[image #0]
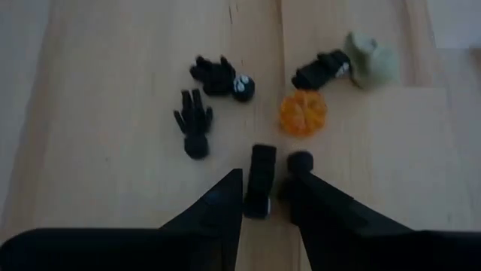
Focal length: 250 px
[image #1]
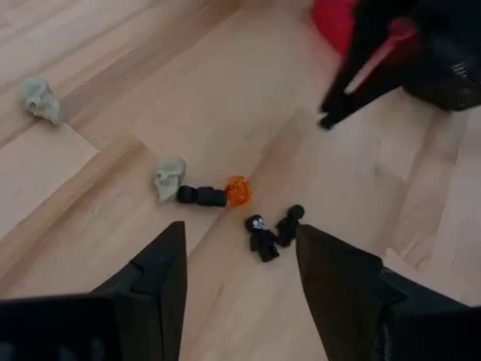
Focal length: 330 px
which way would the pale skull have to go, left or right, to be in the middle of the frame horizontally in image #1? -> right
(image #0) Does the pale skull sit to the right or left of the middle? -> right
